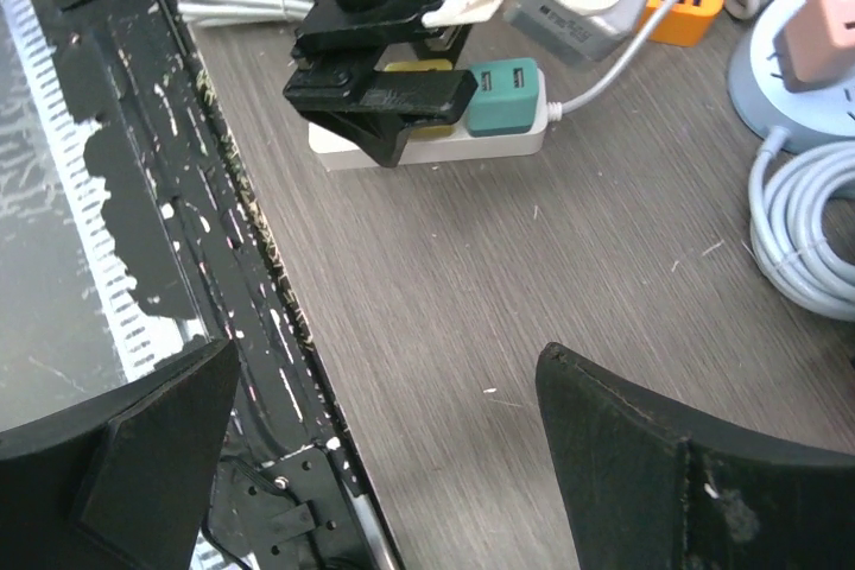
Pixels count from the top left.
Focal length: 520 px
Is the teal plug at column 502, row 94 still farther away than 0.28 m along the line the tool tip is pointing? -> nope
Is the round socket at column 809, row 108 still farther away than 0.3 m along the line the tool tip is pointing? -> nope
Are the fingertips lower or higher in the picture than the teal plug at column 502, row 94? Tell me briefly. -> In the picture, the fingertips appear lower than the teal plug at column 502, row 94.
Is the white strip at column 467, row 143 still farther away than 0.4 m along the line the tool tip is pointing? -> nope
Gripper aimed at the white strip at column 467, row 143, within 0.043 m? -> nope
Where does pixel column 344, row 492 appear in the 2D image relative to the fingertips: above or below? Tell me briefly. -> In the 2D image, pixel column 344, row 492 is below the fingertips.
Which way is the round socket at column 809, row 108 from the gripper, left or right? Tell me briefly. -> Right, as far as I can tell.
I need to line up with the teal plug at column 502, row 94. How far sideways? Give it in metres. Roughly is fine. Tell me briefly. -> From here, 0.07 m right.
